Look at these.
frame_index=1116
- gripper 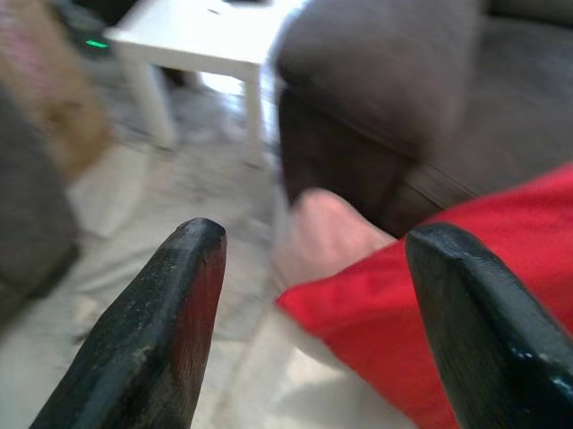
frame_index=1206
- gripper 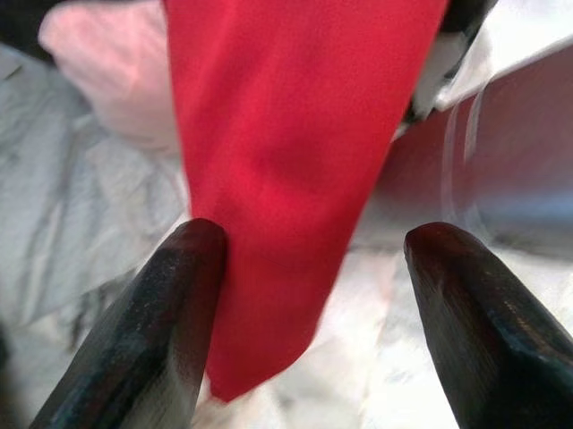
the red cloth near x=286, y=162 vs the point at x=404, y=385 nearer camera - The red cloth near x=286, y=162.
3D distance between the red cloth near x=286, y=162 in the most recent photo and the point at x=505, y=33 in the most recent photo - 76.4 cm.
